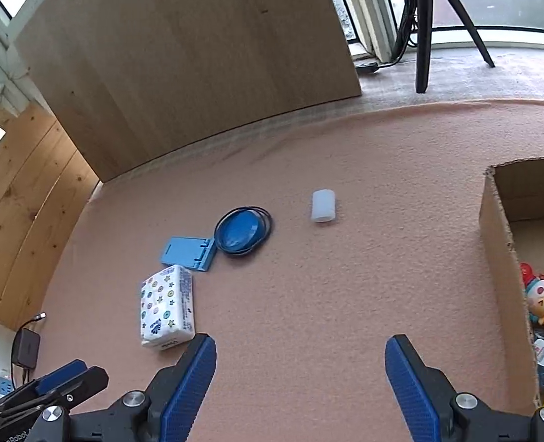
Seen from the camera, of the spot at pixel x=377, y=377 and the spot at pixel x=393, y=262 the further one is the spot at pixel x=393, y=262.
Seen from the camera, of the spot at pixel x=96, y=58 and the spot at pixel x=191, y=314 the further one is the spot at pixel x=96, y=58.
Seen from the camera, of the spot at pixel x=342, y=350 and the spot at pixel x=331, y=229 the further one is the spot at pixel x=331, y=229.
From the viewpoint of this photo, the spot at pixel x=475, y=111 is 27.5cm away.
